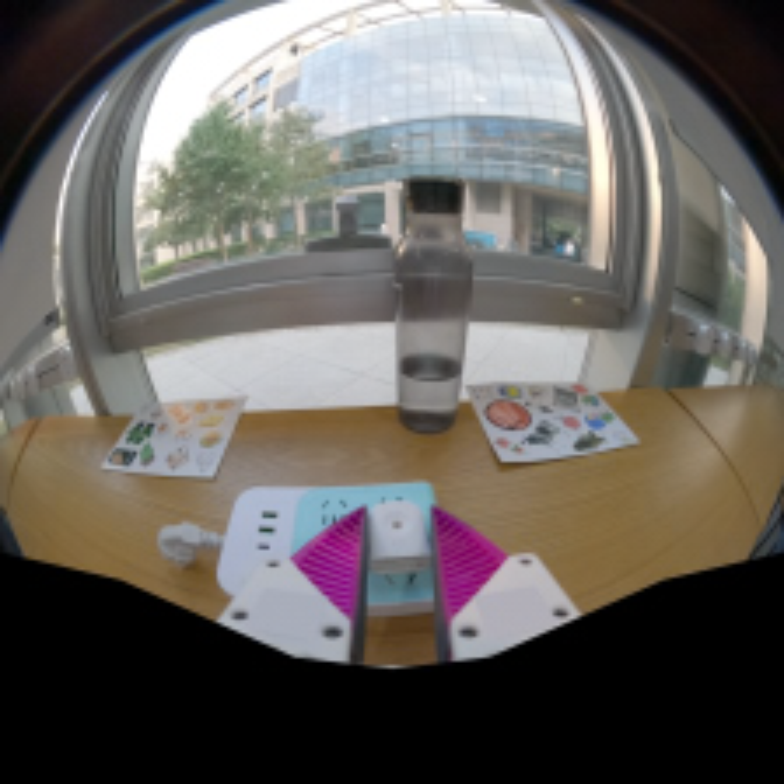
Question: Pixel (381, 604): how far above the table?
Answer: 2.9 cm.

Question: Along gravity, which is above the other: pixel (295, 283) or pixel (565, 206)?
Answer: Pixel (565, 206).

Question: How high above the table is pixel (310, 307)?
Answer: 11.0 cm.

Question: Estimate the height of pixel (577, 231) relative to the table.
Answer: 23.4 cm.

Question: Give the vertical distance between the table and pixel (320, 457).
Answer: 0.0 cm.

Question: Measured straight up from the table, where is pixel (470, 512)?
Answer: 0.0 cm.

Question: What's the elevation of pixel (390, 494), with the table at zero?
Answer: 2.9 cm.

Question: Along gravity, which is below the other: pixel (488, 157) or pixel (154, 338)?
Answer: Pixel (154, 338).

